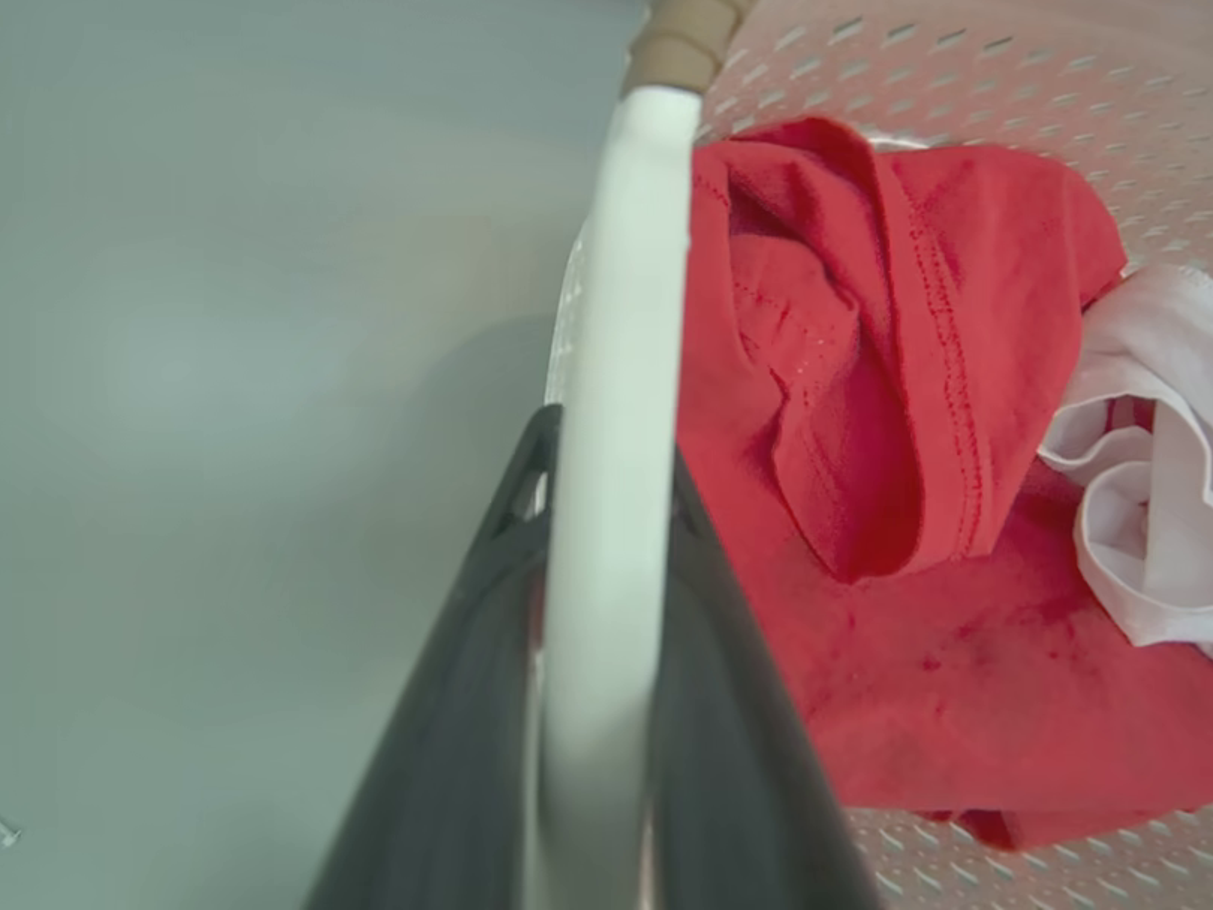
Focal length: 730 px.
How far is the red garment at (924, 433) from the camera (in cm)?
18.3
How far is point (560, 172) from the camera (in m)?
0.25
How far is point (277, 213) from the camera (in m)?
0.23
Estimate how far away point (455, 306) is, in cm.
23.9
